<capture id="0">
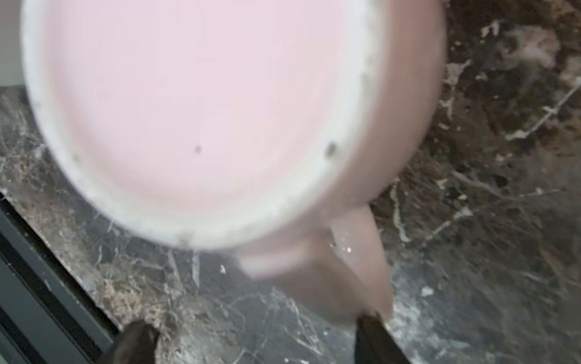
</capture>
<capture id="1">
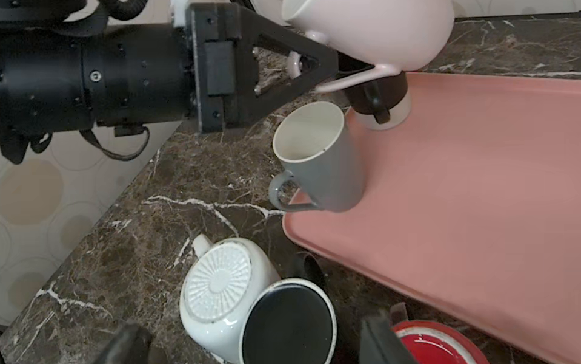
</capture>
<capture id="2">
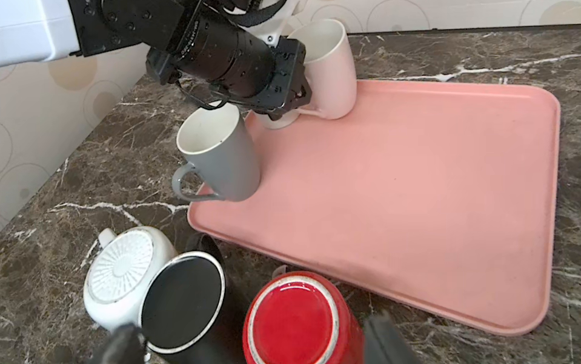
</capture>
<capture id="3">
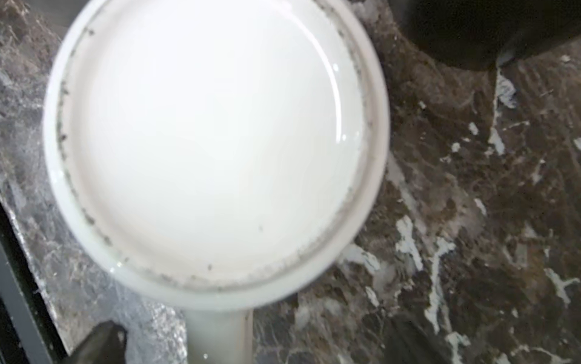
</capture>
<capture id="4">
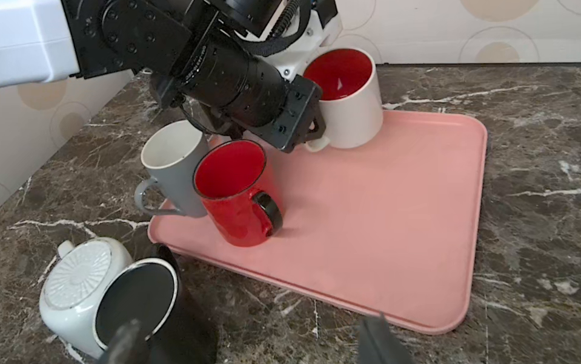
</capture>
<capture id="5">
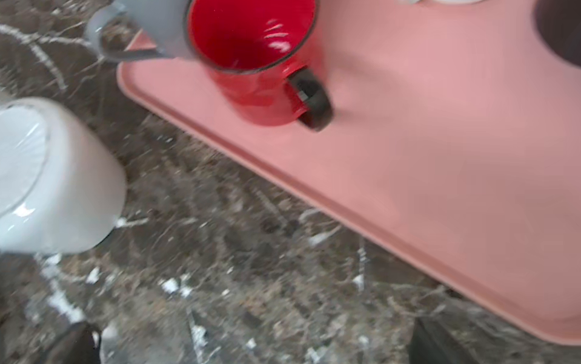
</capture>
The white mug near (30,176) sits 23.2 cm from the camera.
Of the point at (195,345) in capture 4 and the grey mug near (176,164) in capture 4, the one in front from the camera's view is the point at (195,345) in capture 4.
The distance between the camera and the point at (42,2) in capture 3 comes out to 13.5 cm.
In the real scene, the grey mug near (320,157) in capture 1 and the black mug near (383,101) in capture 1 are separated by 10.7 cm, point to point.
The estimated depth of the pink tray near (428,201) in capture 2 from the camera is 44.1 cm.
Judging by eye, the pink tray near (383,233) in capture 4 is 45.9 cm from the camera.
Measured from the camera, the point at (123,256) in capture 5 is 30.6 cm away.
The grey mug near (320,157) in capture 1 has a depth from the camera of 40.3 cm.
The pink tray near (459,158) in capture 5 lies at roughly 28.7 cm from the camera.
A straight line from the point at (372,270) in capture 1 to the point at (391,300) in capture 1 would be 3.2 cm long.
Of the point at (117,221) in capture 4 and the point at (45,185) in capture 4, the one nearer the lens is the point at (117,221) in capture 4.
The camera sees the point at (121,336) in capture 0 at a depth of 8.9 cm.
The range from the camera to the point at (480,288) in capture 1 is 38.0 cm.
